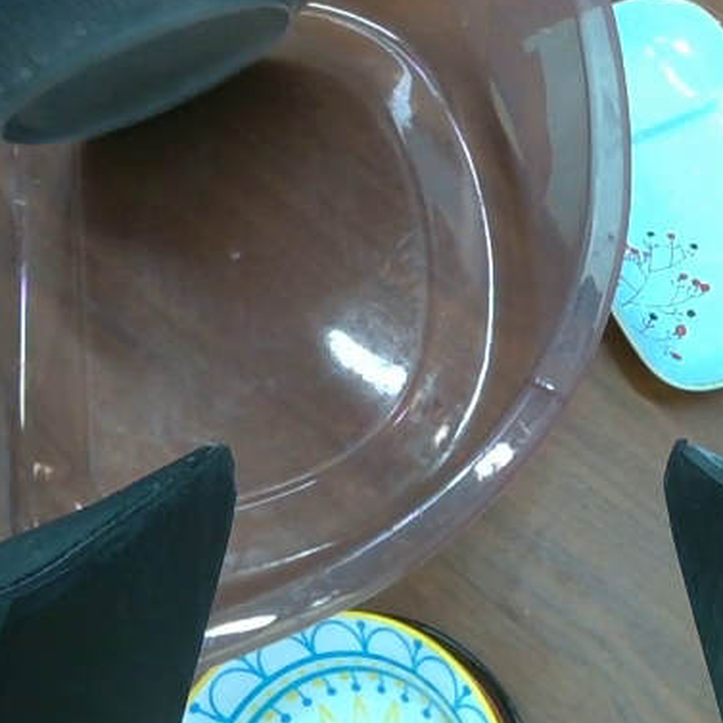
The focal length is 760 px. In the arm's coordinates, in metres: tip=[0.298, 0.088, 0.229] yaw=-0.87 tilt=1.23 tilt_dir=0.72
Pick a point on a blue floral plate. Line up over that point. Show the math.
Blue floral plate: pixel (355, 718)
Spot straight below the gripper: (458, 515)
Error right in the image ≈ -0.040 m
Error up in the image ≈ -0.060 m
Image right, in the arm's axes = (cos(yaw), sin(yaw)) = (cos(-0.87), sin(-0.87)) = (0.645, -0.764)
Image up, in the arm's axes = (-sin(yaw), cos(yaw)) = (0.764, 0.645)
Move = error right · image right + error up · image up = -0.040 · (0.645, -0.764) + (-0.060) · (0.764, 0.645) = (-0.072, -0.008) m
Goal = tip + move = (0.298, 0.088) + (-0.072, -0.008) = (0.226, 0.080) m
Length of the move = √((-0.072)² + (-0.008)²) = 0.072 m
Already lined up (within 0.02 m)? 0.072 ≥ 0.02, so no
